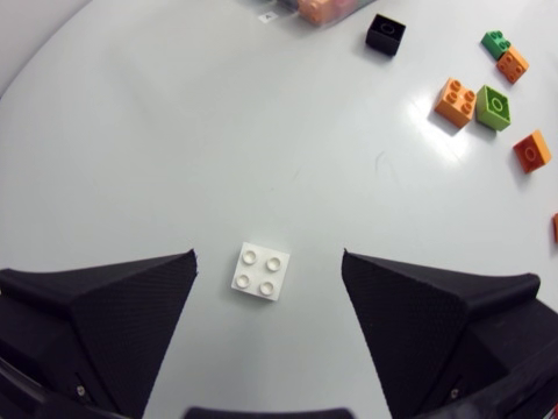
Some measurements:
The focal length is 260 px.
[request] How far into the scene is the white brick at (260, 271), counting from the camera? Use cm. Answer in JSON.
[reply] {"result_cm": 16}
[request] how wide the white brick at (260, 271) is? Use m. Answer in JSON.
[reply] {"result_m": 0.03}
